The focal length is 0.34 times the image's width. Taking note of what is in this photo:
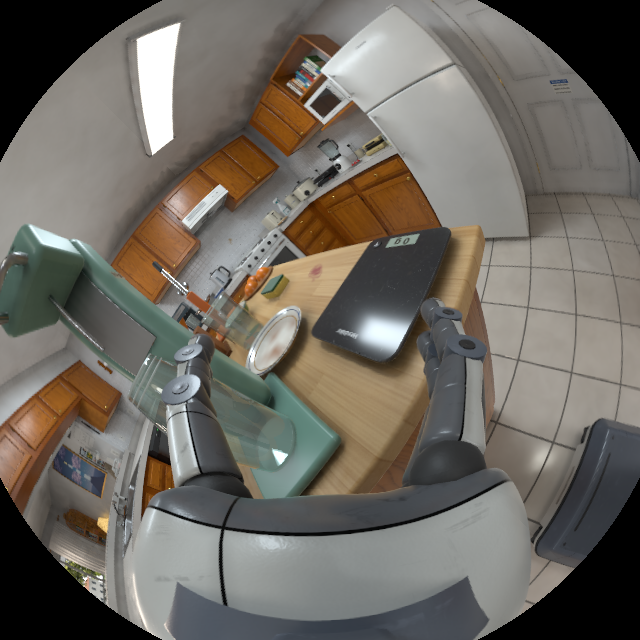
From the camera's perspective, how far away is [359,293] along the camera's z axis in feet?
1.004

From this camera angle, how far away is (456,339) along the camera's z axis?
73 millimetres

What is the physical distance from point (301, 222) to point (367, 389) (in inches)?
87.67

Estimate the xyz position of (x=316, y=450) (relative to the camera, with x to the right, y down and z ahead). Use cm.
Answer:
(-0.4, 13.4, 19.3)

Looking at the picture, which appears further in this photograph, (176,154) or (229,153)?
(229,153)

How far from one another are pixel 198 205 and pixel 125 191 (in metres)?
0.811

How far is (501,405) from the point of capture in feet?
2.148

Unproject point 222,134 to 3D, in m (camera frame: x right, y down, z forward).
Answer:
(-1.260, -2.397, 1.836)

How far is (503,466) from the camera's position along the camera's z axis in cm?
49.0

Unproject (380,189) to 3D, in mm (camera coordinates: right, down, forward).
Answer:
(501, -1080, 1505)

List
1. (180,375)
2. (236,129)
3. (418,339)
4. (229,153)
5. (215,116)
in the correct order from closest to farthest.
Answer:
(180,375)
(418,339)
(215,116)
(229,153)
(236,129)

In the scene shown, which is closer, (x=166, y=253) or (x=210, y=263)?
(x=166, y=253)

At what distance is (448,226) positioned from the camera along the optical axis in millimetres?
1321

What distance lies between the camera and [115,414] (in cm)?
163.7

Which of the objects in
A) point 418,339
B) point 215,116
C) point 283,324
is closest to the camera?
point 418,339

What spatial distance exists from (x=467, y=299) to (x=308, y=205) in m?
2.365

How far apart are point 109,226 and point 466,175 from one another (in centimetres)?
300.6

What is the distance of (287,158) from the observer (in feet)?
7.903

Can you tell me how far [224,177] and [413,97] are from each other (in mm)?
2061

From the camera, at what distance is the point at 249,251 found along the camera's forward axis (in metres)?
2.473

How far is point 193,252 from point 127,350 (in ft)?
7.683

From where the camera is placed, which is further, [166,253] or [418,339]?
[166,253]

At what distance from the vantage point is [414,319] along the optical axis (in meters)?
0.208
